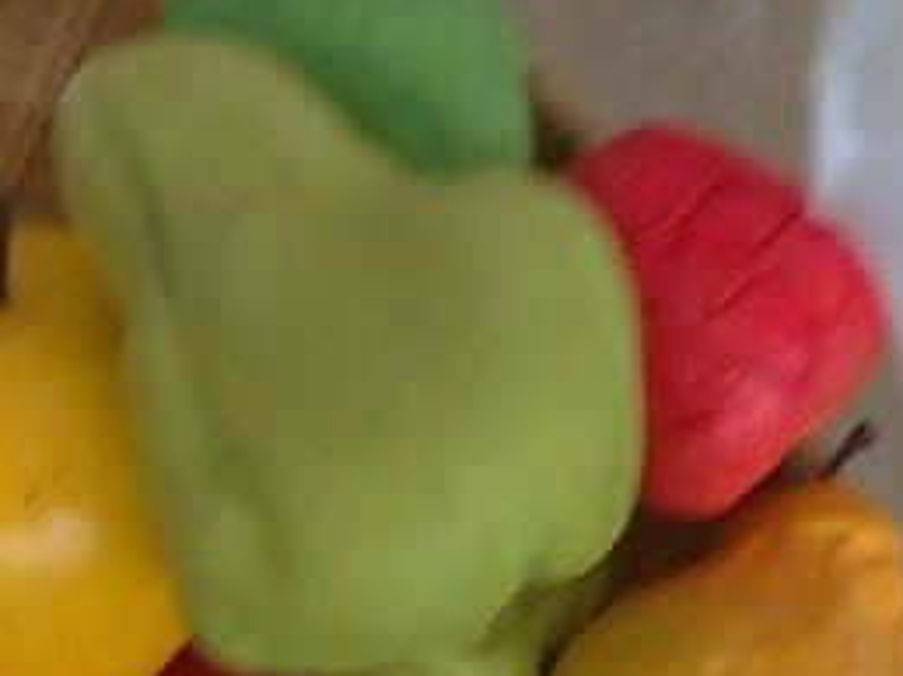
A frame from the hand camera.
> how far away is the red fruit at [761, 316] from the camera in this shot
8.1 inches
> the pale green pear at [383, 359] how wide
2.5 inches
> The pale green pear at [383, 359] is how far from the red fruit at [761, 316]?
2.8 inches
